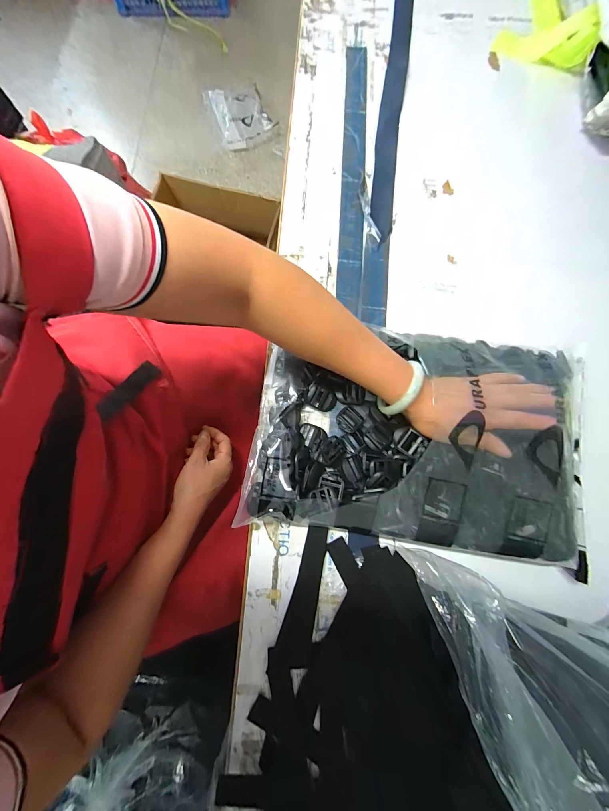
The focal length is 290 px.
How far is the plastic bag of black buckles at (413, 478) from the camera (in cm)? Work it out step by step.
Edge pixels: (254, 432), (581, 485)
Real size: about 41.0 cm
Size in the image = sqrt((581 - 254)^2 + (485 - 432)^2) = 331 px
Distance = focal length * real size / size in the image = 290 * 41.0 / 331 = 35.9 cm
